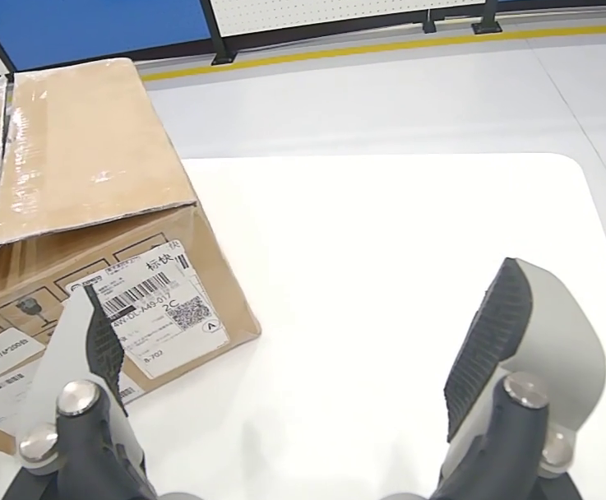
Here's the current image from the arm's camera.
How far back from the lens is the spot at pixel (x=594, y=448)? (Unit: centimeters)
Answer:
26.4
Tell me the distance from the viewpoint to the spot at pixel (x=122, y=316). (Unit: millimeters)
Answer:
278
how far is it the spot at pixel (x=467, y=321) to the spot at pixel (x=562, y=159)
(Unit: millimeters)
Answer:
248
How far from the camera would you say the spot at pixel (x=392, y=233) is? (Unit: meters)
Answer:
0.415
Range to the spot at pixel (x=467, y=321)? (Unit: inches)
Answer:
13.4
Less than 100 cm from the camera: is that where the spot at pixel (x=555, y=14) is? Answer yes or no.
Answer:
no
